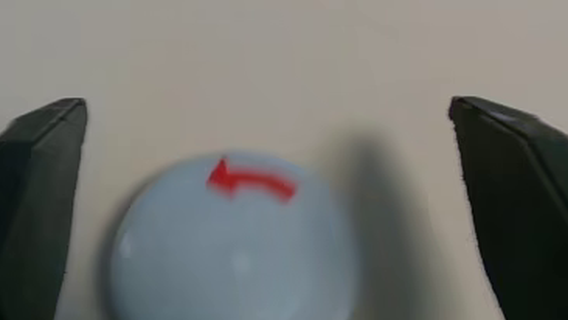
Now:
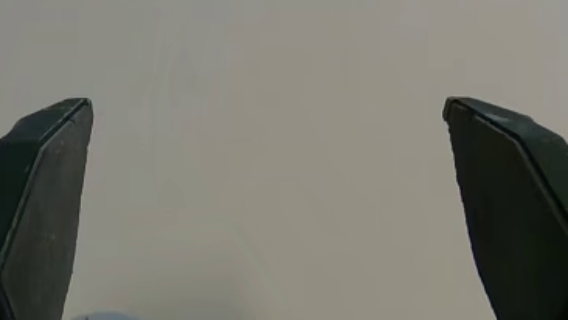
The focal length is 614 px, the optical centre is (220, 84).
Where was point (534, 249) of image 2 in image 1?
on the gripper
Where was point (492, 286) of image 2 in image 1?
on the gripper
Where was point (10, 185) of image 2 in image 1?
on the gripper
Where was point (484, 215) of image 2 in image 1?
on the gripper
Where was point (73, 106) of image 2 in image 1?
on the gripper
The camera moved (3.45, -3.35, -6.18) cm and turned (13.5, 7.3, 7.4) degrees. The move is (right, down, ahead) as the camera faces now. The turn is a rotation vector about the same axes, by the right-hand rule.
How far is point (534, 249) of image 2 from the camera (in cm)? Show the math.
Same point in image 1: it moves with the camera, so can't triangulate
Depth by eye ≈ 9.0 cm
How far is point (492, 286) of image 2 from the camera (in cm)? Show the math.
Same point in image 1: it moves with the camera, so can't triangulate
Depth by eye ≈ 10.3 cm
